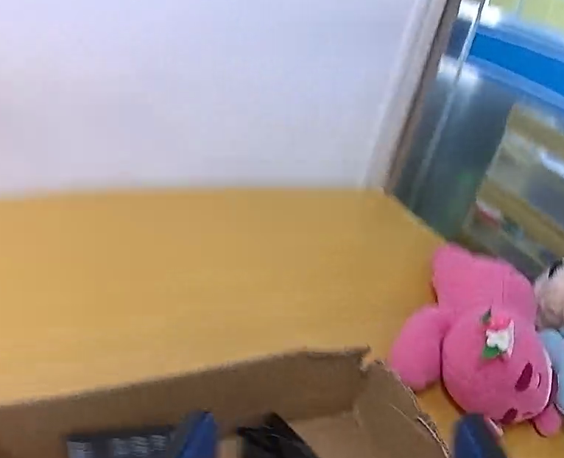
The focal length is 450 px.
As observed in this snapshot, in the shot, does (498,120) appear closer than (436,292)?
No

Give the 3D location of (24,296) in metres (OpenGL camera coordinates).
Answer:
(-0.296, -0.065, -0.454)

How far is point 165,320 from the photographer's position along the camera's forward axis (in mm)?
475

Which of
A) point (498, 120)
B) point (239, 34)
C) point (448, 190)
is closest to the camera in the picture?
point (239, 34)

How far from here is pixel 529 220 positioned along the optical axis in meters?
0.75

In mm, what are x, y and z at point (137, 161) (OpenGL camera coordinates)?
(-243, 117, -730)

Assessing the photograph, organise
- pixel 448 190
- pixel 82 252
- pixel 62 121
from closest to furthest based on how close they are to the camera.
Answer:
pixel 82 252 → pixel 62 121 → pixel 448 190

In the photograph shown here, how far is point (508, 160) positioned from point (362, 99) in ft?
1.01

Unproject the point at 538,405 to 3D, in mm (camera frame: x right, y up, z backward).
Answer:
(268, -179, -393)

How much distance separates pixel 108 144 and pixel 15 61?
213 mm

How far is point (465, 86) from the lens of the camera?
0.86 metres

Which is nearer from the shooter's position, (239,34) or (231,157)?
(239,34)

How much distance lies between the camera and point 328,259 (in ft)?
2.18

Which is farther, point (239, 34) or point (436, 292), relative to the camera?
point (239, 34)

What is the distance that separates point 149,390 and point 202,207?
456mm

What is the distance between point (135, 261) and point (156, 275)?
41mm

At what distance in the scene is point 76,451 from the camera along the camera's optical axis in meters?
0.26

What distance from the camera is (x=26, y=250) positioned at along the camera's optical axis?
1.735 feet

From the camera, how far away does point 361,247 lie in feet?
2.37

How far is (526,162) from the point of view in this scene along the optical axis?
751mm

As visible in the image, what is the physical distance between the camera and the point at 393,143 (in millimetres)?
948

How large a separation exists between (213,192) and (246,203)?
0.205 ft

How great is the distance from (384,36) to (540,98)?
0.31 metres
